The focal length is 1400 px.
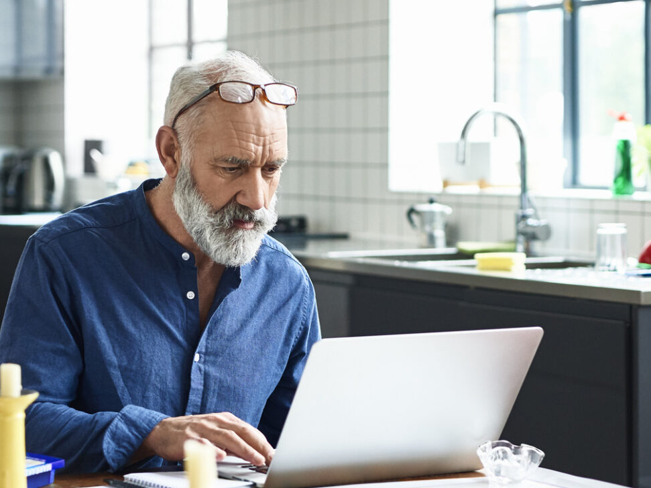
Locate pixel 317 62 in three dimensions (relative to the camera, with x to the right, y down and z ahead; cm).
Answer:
(-3, -61, 468)

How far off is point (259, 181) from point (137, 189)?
25cm

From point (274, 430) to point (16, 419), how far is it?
84 cm

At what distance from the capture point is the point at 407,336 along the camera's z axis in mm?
1621

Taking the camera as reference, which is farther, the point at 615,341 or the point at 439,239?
the point at 439,239

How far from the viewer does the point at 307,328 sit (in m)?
2.25

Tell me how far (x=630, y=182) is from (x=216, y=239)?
186 centimetres

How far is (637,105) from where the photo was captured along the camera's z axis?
3.91 m

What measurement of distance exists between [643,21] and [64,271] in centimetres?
231

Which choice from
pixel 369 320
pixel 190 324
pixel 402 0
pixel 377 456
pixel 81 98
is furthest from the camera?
pixel 81 98

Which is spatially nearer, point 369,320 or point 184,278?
point 184,278

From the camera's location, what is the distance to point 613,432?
2.85 meters

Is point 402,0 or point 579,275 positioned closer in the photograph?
point 579,275

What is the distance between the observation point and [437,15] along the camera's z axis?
4347 millimetres

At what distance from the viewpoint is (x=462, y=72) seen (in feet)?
14.4

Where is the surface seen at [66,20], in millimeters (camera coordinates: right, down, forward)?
(-1061, -917, 5675)

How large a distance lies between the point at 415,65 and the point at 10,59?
190 cm

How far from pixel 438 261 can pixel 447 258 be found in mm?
149

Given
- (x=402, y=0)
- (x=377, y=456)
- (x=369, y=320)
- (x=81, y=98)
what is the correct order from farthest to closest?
(x=81, y=98) > (x=402, y=0) > (x=369, y=320) > (x=377, y=456)

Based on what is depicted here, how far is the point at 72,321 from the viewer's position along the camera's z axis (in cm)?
205

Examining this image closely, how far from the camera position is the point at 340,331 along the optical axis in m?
3.75

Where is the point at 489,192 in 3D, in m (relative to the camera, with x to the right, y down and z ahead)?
(0.47, -0.15, 4.05)

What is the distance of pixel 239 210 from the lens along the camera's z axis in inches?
81.9
